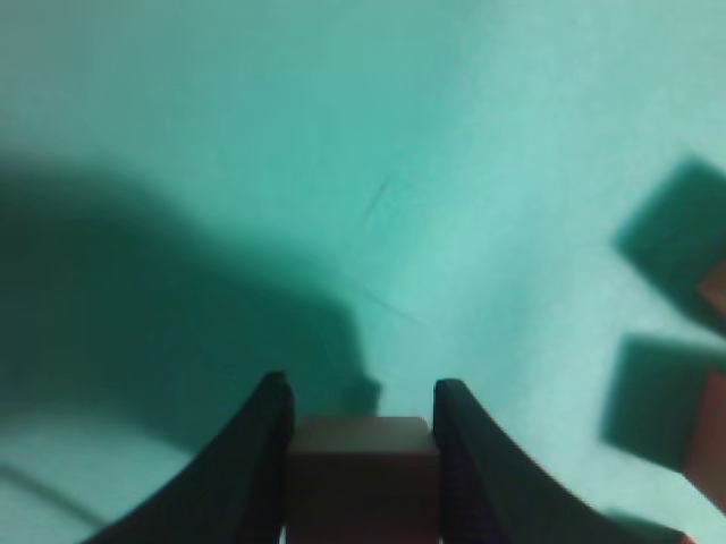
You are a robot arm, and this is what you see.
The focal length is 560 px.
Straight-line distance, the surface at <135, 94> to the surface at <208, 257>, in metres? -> 0.044 metres
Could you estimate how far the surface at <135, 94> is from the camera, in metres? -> 0.140 metres
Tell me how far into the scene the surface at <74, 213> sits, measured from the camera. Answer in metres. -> 0.142 metres
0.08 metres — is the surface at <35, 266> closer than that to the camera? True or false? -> false
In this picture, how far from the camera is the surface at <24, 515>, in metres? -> 0.150 metres
